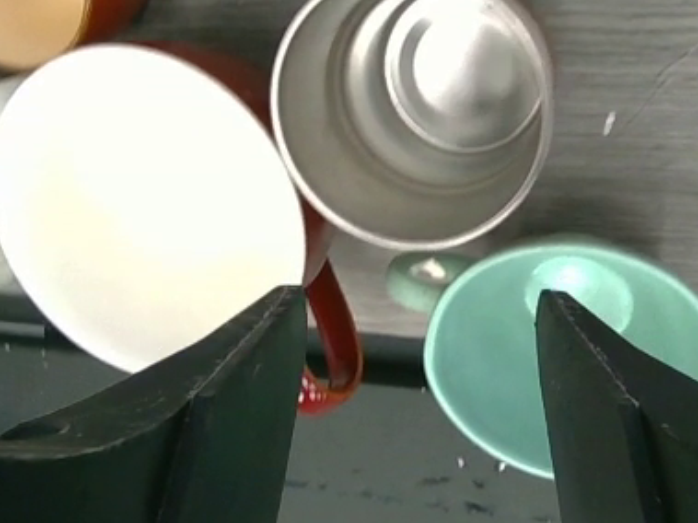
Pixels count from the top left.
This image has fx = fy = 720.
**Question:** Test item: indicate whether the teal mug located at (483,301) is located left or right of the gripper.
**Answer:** Right, as far as I can tell.

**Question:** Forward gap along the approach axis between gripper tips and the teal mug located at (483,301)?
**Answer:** Roughly 5.7 cm.

